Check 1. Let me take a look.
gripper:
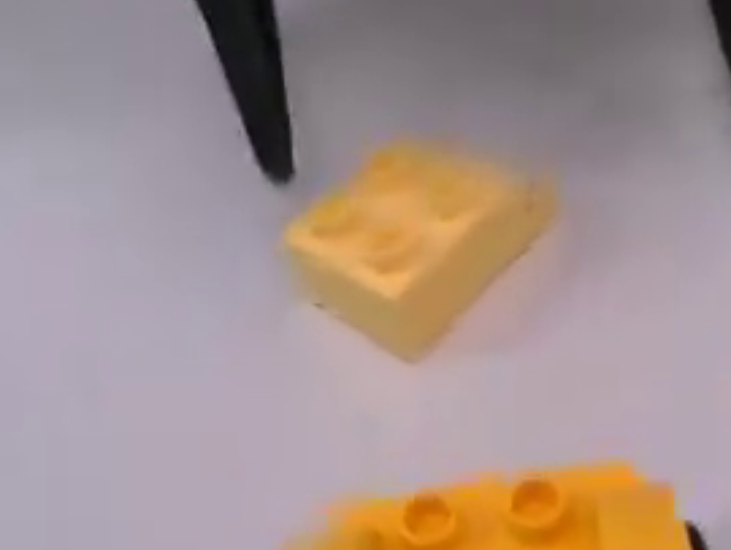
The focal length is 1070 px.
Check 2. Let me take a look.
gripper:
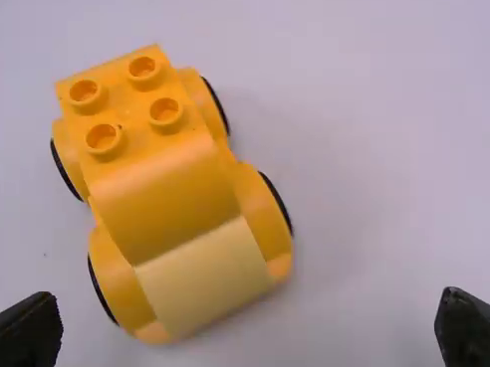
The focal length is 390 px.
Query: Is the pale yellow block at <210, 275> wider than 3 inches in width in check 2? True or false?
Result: False.
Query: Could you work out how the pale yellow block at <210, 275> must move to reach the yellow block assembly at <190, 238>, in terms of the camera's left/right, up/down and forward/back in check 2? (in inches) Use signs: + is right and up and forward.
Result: -0.2, +0.4, -0.1
